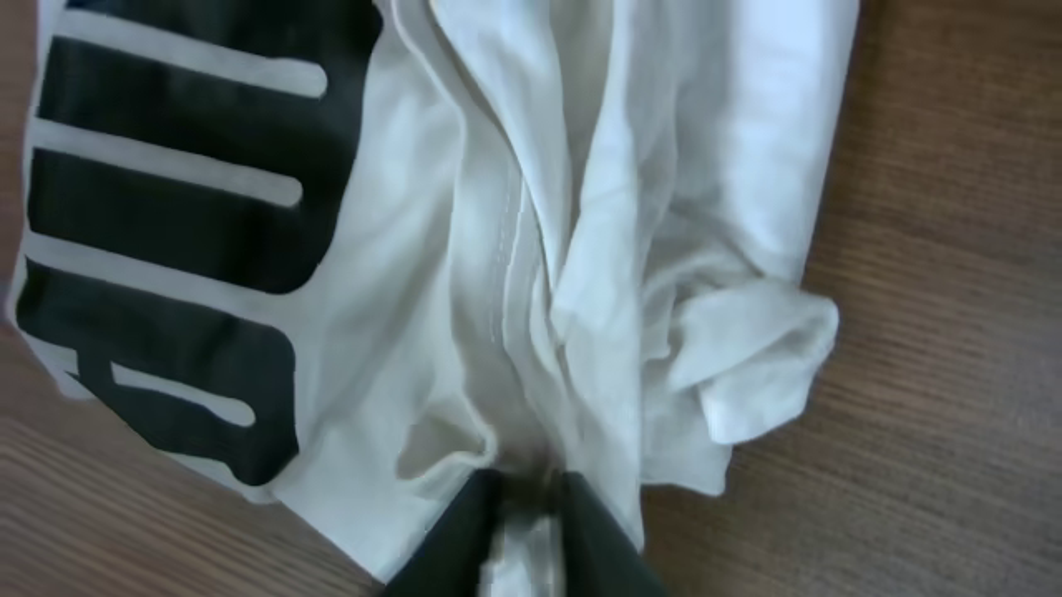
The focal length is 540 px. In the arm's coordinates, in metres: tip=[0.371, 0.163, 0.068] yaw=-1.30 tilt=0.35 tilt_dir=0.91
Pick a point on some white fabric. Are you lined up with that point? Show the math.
White fabric: pixel (551, 315)
Going straight down, the gripper lands at: (555, 423)
Gap right in the image ≈ -0.003 m
Gap up in the image ≈ 0.025 m
Image right, in the arm's axes = (cos(yaw), sin(yaw)) = (cos(-1.30), sin(-1.30)) = (0.267, -0.964)
Image up, in the arm's axes = (-sin(yaw), cos(yaw)) = (0.964, 0.267)
Move = gap right · image right + gap up · image up = -0.003 · (0.267, -0.964) + 0.025 · (0.964, 0.267) = (0.023, 0.010) m
Goal = tip + move = (0.371, 0.163) + (0.023, 0.010) = (0.394, 0.173) m
Length of the move = √(0.023² + 0.010²) = 0.025 m
Lined up (within 0.02 m)? 0.025 ≥ 0.02, so no
